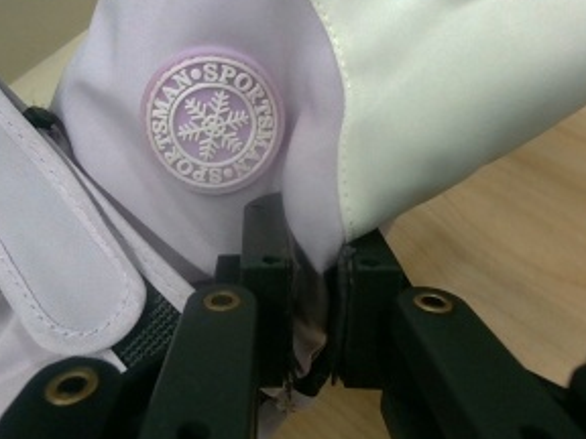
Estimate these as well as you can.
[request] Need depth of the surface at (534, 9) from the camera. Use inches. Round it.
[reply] 3in.
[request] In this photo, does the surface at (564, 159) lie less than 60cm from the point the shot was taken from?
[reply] Yes.
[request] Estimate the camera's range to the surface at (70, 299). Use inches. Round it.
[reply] 3in.
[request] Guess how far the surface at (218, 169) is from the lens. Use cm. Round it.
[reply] 8cm.
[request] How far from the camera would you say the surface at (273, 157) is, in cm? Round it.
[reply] 9cm.
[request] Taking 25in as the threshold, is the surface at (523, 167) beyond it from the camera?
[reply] No.
